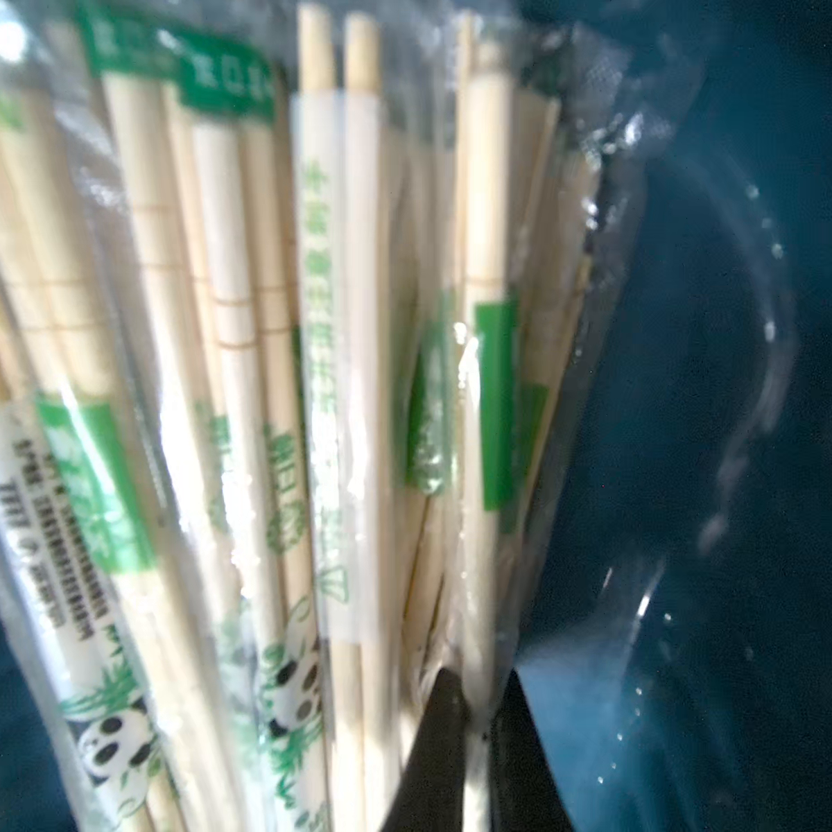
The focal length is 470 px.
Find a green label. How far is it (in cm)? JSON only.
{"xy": [79, 428], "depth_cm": 6.4}
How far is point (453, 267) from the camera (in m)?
0.061
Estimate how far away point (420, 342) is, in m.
0.068
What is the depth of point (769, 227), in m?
0.062
